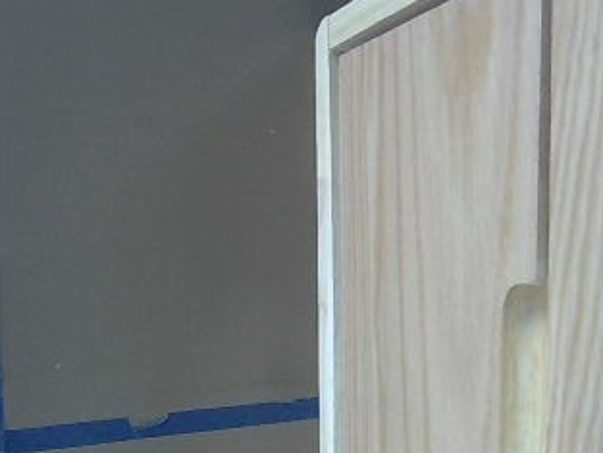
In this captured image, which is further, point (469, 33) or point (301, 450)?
point (301, 450)

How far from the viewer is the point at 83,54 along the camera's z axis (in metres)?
0.354

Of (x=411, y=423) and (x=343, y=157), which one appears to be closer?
(x=411, y=423)

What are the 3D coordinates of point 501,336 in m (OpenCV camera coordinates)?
(0.058, 0.032, 0.257)

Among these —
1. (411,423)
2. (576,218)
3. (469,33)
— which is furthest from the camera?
(411,423)

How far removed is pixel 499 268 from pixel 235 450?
0.164 meters

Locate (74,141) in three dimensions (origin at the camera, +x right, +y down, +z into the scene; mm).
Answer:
(-87, -32, 352)

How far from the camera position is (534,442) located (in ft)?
0.808

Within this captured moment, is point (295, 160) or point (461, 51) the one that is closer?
point (461, 51)

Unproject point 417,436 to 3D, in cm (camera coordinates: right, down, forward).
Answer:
(4.0, 7.3, 30.7)

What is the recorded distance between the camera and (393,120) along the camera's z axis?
0.323m

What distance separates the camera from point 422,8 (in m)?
0.306

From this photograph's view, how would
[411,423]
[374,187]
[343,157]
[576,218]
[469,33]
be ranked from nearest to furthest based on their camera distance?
[576,218]
[469,33]
[411,423]
[374,187]
[343,157]

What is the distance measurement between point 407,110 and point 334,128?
61 mm

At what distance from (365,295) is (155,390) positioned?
94 mm

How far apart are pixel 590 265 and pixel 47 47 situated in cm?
22.4

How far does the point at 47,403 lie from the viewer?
34.7 cm

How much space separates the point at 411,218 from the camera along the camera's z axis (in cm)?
31.0

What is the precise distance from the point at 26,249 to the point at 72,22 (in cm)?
8.8

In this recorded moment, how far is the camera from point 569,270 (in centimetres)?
22.8

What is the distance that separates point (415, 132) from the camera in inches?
12.13

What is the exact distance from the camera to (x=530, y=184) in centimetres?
24.3
